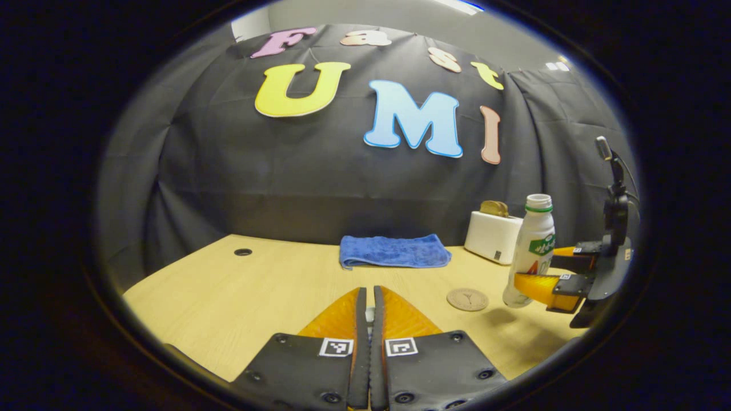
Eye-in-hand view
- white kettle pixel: not in frame
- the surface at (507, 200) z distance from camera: 68.3cm
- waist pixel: not visible
